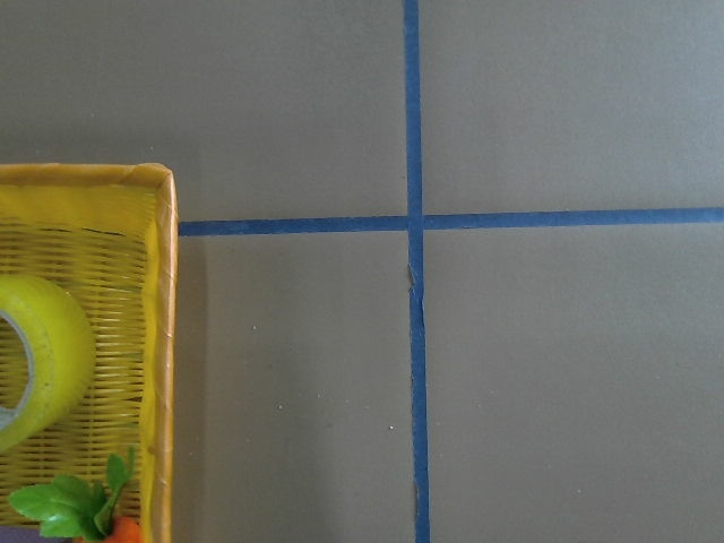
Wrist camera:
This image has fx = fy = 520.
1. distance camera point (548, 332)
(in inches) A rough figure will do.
14
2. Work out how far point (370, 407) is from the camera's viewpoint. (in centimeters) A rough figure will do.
36
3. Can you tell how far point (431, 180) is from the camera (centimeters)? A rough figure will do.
36
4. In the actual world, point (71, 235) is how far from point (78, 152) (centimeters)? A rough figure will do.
6
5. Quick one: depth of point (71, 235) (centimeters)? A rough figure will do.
35
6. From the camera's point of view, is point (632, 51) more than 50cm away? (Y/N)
N
